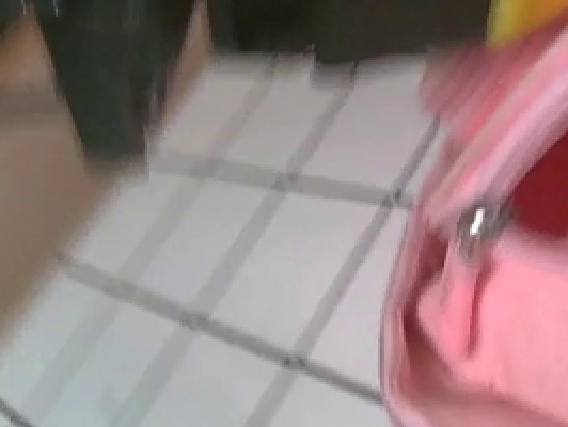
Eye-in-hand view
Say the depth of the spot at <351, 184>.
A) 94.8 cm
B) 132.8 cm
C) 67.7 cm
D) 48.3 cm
D
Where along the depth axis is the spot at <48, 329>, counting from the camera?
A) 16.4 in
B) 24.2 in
B
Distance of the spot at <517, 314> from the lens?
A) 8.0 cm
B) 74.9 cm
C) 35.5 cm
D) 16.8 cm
D
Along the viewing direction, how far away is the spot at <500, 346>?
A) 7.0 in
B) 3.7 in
A
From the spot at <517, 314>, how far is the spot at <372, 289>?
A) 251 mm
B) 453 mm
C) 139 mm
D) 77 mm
A
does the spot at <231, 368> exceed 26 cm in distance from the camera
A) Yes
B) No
A
